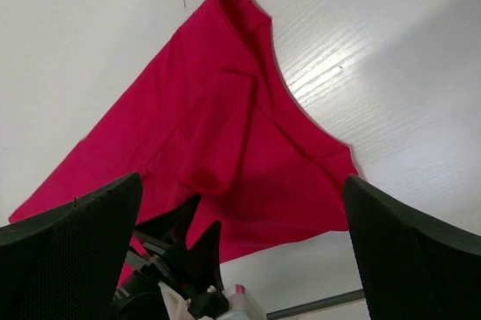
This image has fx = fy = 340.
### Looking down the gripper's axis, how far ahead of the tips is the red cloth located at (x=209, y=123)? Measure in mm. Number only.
161

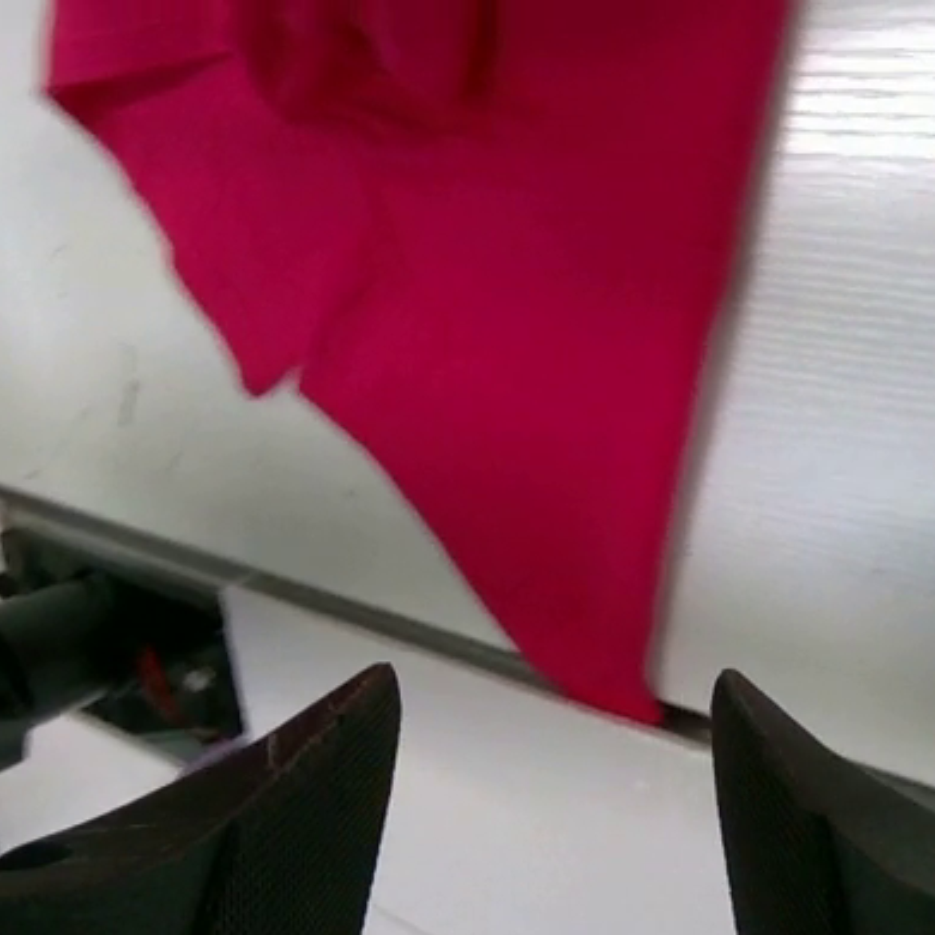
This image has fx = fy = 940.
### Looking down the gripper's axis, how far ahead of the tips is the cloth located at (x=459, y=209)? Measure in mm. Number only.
191

